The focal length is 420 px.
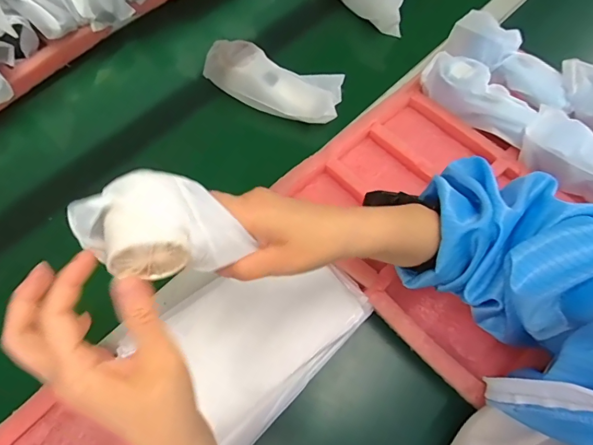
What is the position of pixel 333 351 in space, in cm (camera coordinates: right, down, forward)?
(3.7, 13.3, 43.5)

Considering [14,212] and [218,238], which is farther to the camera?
[14,212]

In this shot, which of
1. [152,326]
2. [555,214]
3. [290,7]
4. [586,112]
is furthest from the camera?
[290,7]

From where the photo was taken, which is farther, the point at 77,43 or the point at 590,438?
the point at 77,43

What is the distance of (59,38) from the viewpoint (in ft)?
1.997

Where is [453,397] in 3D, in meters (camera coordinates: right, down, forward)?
(0.160, 0.180, 0.436)

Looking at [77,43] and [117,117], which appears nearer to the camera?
[77,43]

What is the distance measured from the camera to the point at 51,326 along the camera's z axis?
227 mm

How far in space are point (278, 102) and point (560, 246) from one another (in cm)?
38.1

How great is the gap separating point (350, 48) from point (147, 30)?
0.371 m

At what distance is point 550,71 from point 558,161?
13.9cm

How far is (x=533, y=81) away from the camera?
1.829ft

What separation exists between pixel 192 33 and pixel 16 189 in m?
0.407

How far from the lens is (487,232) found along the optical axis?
1.190ft

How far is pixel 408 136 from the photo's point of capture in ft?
1.830

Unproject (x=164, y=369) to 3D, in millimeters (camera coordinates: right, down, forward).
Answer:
(-76, 84, 236)

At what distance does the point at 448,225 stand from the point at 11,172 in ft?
2.144

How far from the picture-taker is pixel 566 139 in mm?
510

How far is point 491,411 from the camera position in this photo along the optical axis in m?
0.351

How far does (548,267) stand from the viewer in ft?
1.061

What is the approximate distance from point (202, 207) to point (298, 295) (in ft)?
0.606

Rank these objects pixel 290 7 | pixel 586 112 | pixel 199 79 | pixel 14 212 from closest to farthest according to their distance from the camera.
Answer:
pixel 586 112
pixel 199 79
pixel 14 212
pixel 290 7

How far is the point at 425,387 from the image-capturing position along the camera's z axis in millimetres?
444
